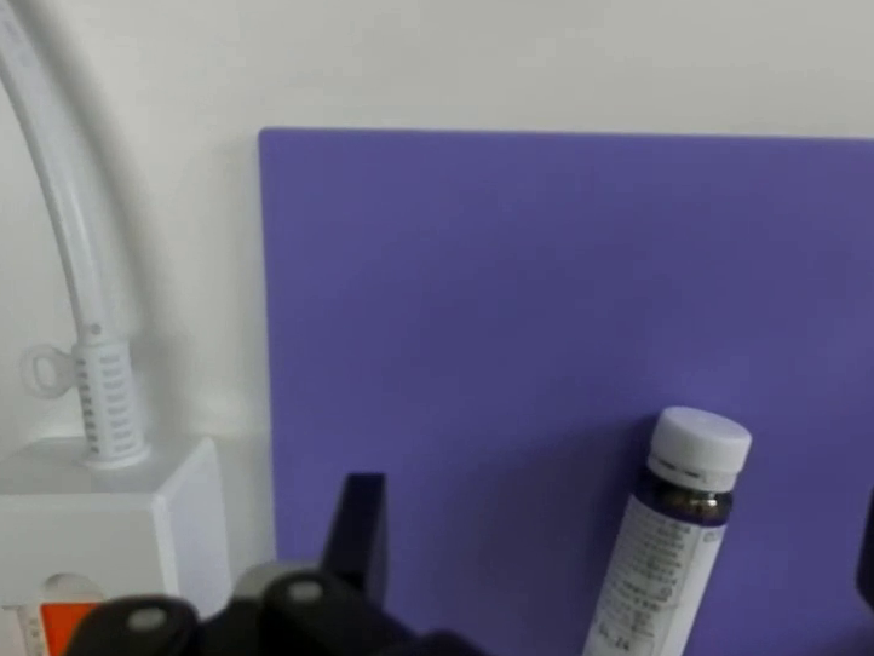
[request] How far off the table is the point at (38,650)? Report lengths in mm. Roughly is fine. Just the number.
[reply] 37
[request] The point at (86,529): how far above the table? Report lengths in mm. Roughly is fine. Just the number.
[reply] 39
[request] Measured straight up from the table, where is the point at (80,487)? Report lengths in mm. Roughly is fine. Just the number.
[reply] 34
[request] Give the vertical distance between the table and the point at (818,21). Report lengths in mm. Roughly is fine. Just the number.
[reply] 0
